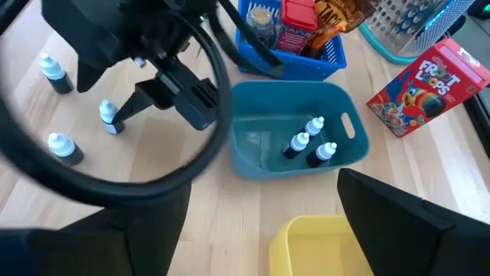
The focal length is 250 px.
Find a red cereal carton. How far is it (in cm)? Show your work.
Location: (446, 76)
Edges: (409, 65), (446, 109)
Span in the image = √((446 - 409)² + (109 - 65)²) = 57 px
True span ≈ 7.1 cm
Distance from the camera = focal length · true span / span in the image = 250 · 7.1 / 57 = 31.1 cm
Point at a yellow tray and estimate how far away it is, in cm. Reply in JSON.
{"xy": [315, 248], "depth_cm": 26.6}
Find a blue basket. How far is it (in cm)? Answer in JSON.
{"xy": [303, 68], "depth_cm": 33.6}
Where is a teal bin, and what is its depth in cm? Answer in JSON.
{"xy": [276, 104], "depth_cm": 31.2}
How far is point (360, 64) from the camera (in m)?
0.435
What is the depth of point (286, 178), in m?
0.298
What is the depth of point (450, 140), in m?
0.397
